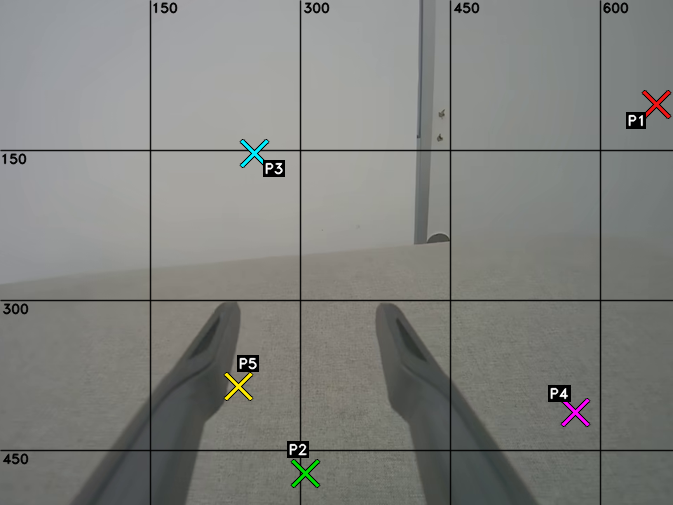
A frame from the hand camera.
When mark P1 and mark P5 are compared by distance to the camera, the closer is mark P5.
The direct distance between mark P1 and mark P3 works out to 67.7 cm.
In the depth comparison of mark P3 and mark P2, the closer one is mark P2.
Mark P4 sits 22.7 cm from the camera.
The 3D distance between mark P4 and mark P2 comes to 17.2 cm.
